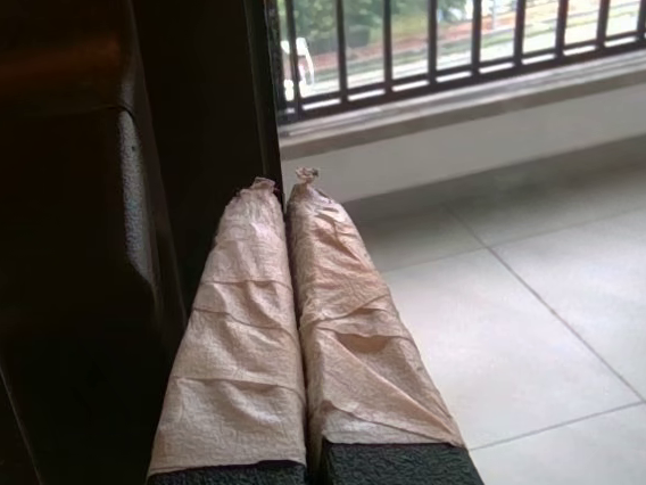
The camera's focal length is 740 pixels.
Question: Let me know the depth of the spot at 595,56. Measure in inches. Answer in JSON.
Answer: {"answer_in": 93.4}

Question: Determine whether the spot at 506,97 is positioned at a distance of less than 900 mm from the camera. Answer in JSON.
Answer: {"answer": false}

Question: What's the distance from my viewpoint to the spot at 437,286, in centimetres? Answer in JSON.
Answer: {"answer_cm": 192.0}

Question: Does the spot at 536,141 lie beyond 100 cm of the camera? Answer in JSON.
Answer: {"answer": true}

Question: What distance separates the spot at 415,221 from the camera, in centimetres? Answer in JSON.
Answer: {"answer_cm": 211.8}

